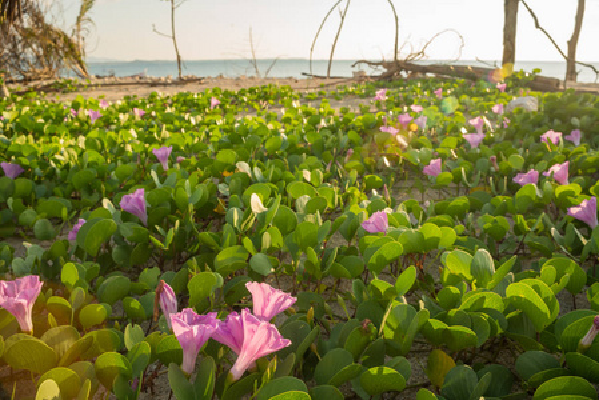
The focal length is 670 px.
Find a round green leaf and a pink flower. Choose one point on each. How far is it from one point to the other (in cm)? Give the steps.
Round green leaf: pixel (382, 380), depth ~ 57.9 cm
Pink flower: pixel (248, 340), depth ~ 55.2 cm
Gap across the image ~ 12.1 cm
Depth gap = 57.9 - 55.2 = 2.7 cm
Straight-line distance = sqrt(gap across the image**2 + depth gap**2) = sqrt(12.1**2 + 2.7**2) = 12.4 cm
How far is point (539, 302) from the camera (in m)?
0.63
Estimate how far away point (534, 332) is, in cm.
66.2
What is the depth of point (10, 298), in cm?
63.3
